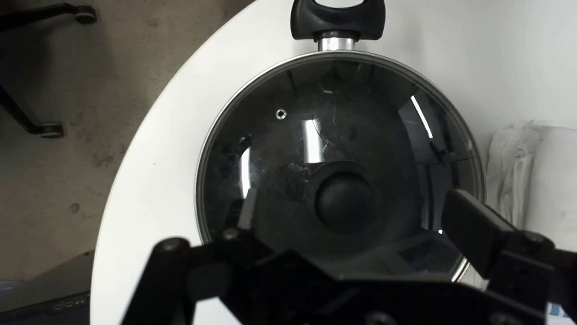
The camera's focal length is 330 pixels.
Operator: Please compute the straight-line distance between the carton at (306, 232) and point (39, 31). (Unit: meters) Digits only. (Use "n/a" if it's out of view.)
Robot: n/a
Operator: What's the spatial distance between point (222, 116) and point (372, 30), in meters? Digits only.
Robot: 0.153
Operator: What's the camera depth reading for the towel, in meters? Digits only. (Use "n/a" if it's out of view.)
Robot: 0.331
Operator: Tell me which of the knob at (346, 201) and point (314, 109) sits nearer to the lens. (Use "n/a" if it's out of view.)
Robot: knob at (346, 201)
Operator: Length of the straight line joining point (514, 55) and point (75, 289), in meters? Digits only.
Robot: 0.909
